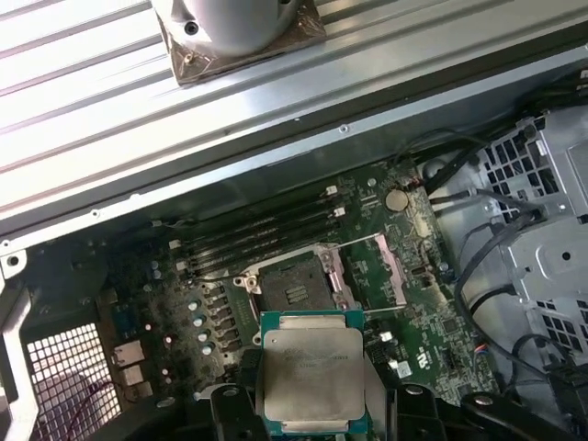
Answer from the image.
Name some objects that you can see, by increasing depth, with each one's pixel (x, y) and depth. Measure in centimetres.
- black cable: [74, 418], 24.0 cm
- black cable: [523, 205], 29.8 cm
- black cable: [523, 340], 31.2 cm
- black cable: [429, 135], 31.9 cm
- grey metal cylindrical device: [211, 28], 33.0 cm
- black cable: [510, 289], 33.2 cm
- green motherboard: [193, 294], 33.3 cm
- black cable: [464, 195], 34.9 cm

